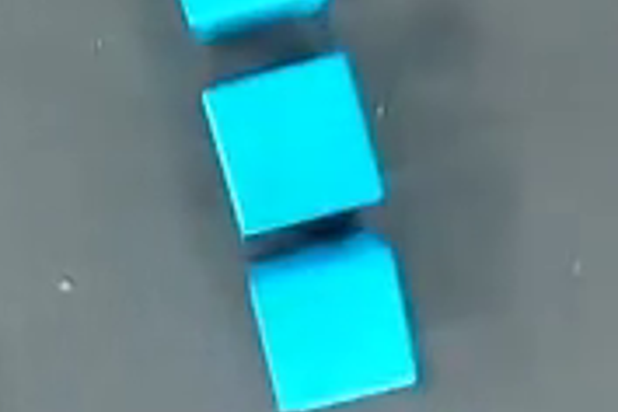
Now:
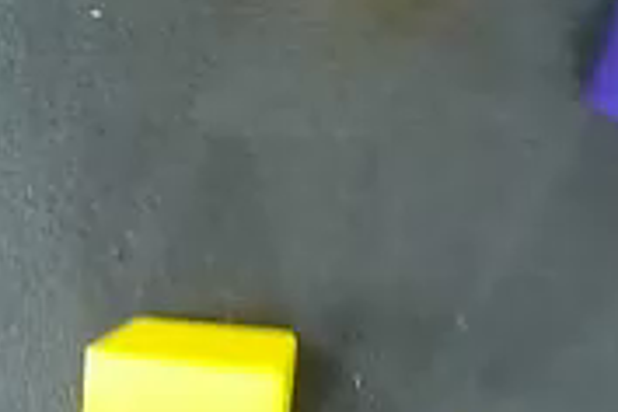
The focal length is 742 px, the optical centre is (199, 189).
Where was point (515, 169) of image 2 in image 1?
out of view
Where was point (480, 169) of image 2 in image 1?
out of view
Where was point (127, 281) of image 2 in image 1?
out of view
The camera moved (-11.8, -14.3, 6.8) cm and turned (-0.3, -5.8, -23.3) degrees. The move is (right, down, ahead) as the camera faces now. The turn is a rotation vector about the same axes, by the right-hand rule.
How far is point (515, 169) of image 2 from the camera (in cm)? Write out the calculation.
In image 1: out of view, so can't triangulate
Depth by eye ≈ 12.0 cm
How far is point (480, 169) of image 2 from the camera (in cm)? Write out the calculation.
In image 1: out of view, so can't triangulate
Depth by eye ≈ 12.1 cm
